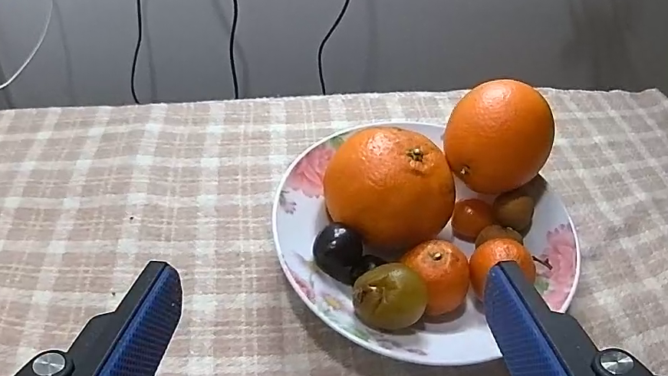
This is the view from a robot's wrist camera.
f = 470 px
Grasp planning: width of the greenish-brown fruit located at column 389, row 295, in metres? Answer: Around 0.034 m
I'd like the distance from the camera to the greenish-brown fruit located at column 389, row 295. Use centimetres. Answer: Around 20.0 cm
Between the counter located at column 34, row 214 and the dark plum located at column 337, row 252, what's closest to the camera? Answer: The dark plum
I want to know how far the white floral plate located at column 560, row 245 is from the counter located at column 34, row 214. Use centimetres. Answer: Around 33.3 cm
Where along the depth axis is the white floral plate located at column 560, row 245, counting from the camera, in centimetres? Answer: Around 24.7 cm
